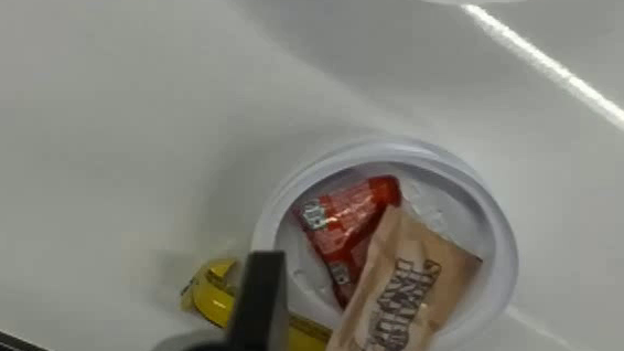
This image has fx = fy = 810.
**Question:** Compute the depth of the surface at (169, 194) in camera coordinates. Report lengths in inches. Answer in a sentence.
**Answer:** In this image, the depth of the surface at (169, 194) is roughly 11 inches.

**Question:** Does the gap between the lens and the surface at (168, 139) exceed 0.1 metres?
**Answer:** Yes.

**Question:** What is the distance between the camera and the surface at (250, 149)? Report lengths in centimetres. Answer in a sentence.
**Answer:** In this image, the depth of the surface at (250, 149) is roughly 28 centimetres.

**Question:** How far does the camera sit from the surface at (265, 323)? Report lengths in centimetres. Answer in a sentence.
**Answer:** Along the camera's viewing axis, the surface at (265, 323) is 13 centimetres out.

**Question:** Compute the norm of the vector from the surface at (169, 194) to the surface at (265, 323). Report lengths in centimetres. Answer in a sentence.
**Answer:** In the real scene, the surface at (169, 194) and the surface at (265, 323) are separated by 16 centimetres, point to point.

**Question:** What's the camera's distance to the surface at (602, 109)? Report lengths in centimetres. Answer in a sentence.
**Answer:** Along the camera's viewing axis, the surface at (602, 109) is 28 centimetres out.

